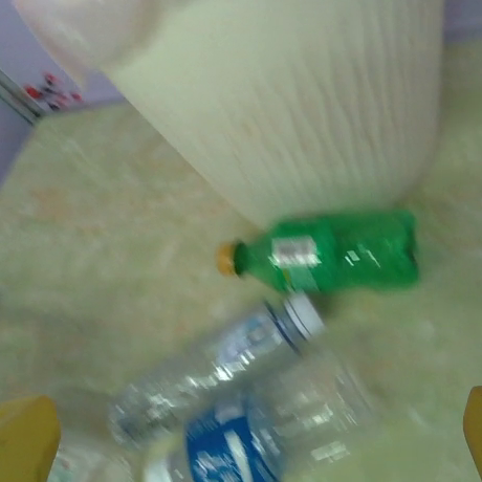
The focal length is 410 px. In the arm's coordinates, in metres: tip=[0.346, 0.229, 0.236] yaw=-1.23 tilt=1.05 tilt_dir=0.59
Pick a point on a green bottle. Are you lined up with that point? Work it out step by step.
Green bottle: pixel (344, 250)
Where the gripper would land if lowered vertically: (396, 473)
Offset right in the image ~ -0.001 m
Offset up in the image ~ 0.137 m
Image right, in the arm's axes = (cos(yaw), sin(yaw)) = (cos(-1.23), sin(-1.23)) = (0.334, -0.942)
Image up, in the arm's axes = (-sin(yaw), cos(yaw)) = (0.942, 0.334)
Move = offset right * image right + offset up * image up = -0.001 * (0.334, -0.942) + 0.137 * (0.942, 0.334) = (0.129, 0.047) m
New position = tip + move = (0.346, 0.229) + (0.129, 0.047) = (0.475, 0.276) m
Length of the move = sqrt(0.129**2 + 0.047**2) = 0.137 m
Lined up (within 0.02 m)? 0.137 >= 0.02, so no
